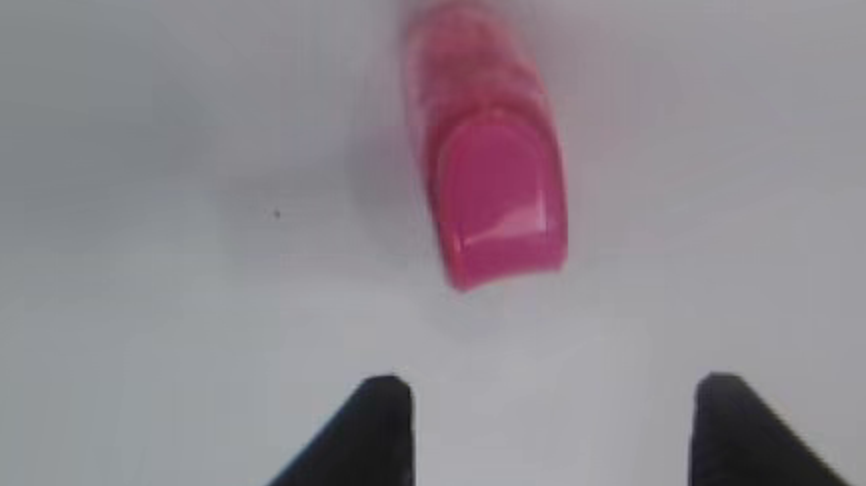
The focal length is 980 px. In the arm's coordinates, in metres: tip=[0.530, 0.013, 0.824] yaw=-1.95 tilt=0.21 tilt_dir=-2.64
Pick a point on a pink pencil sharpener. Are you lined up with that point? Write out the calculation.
Pink pencil sharpener: at (487, 173)
Going straight down, the gripper lands at: (496, 207)
Gap right in the image ≈ -0.006 m
Gap up in the image ≈ 0.026 m
Image right, in the arm's axes = (cos(yaw), sin(yaw)) = (cos(-1.95), sin(-1.95)) = (-0.370, -0.929)
Image up, in the arm's axes = (-sin(yaw), cos(yaw)) = (0.929, -0.370)
Move = gap right × image right + gap up × image up = -0.006 × (-0.370, -0.929) + 0.026 × (0.929, -0.370) = (0.026, -0.004) m
New position = tip + move = (0.530, 0.013) + (0.026, -0.004) = (0.556, 0.009) m
Length of the move = √(0.026² + (-0.004)²) = 0.026 m
Lined up (within 0.02 m)? 0.026 ≥ 0.02, so no
